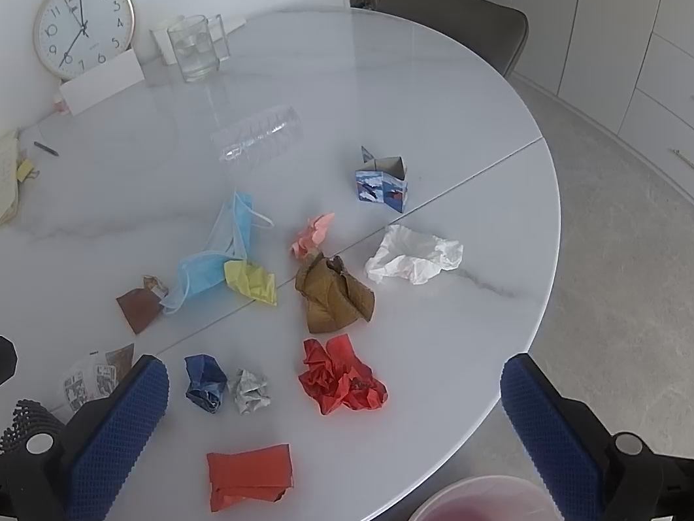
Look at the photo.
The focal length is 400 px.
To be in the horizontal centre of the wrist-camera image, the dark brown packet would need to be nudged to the right.
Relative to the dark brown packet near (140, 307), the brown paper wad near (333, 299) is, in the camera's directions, 21cm to the right, 2cm up and 2cm back.
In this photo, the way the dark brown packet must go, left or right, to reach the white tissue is right.
